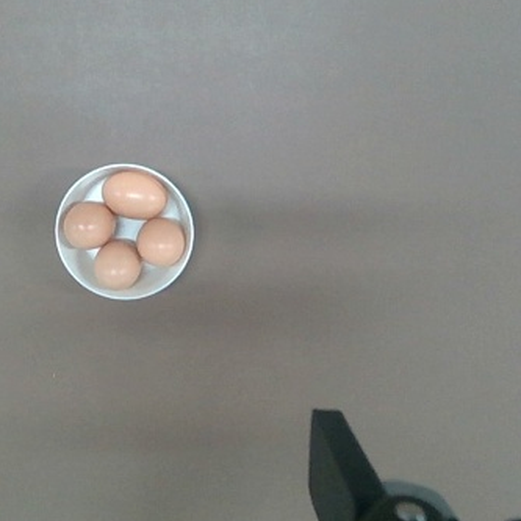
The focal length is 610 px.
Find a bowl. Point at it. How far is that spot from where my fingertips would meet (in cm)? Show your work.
Where the fingertips would meet: pixel (137, 423), depth ≈ 16.4 cm
Bowl: pixel (88, 188), depth ≈ 54.5 cm
Ahead = object depth − fingertip depth = 54.5 − 16.4 = 38.1 cm
Right of the fingertips ≈ -6.9 cm
Down from the fingertips ≈ -7.2 cm
Distance = √(ahead² + right² + down²) = √(38.1² + (-6.9)² + (-7.2)²) = 39.4 cm
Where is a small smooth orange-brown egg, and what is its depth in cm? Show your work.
Pixel: (88, 224)
Edge pixels: (63, 225), (114, 225)
Apparent span = 114 − 63 = 51 px
Real span ≈ 4.4 cm
Depth = focal length × real span ÷ apparent span = 610 × 4.4 ÷ 51 = 52.6 cm
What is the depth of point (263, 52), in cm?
54.1
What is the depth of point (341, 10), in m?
0.534
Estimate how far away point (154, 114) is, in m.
0.551
